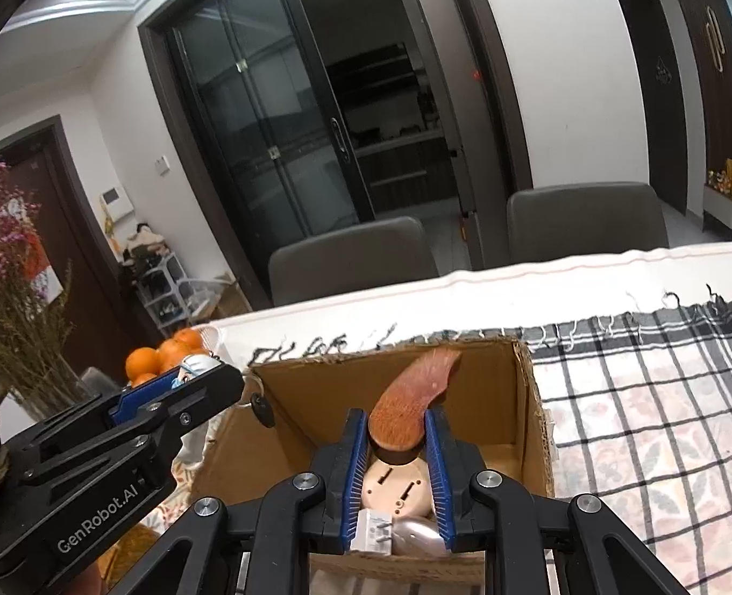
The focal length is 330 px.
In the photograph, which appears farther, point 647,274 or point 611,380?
point 647,274

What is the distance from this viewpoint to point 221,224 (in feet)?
5.412

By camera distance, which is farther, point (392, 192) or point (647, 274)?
point (392, 192)

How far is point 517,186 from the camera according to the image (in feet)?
3.984

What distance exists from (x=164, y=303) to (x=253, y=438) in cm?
177.8

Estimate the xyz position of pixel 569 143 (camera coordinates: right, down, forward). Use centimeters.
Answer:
(79.3, -64.9, 104.7)

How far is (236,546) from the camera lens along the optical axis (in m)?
0.062

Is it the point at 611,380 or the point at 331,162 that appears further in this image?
the point at 331,162

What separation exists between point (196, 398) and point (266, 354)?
48.3 cm

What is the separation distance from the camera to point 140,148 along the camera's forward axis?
139.3 centimetres

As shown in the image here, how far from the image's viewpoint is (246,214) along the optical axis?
1672 millimetres

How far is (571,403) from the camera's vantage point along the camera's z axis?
29.4 cm

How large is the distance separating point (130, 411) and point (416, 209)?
339.4 cm

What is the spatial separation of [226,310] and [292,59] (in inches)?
51.21

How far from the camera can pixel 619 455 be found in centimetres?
22.1

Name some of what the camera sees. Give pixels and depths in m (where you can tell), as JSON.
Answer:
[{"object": "vase", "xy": [49, 397]}, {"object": "box", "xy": [530, 419]}, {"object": "white adapter", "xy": [371, 535]}, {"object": "checked cloth", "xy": [659, 419], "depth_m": 0.225}]

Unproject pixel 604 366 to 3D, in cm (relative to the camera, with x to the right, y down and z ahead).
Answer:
(28.2, 7.5, 31.4)

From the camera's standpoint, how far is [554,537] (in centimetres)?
5.5
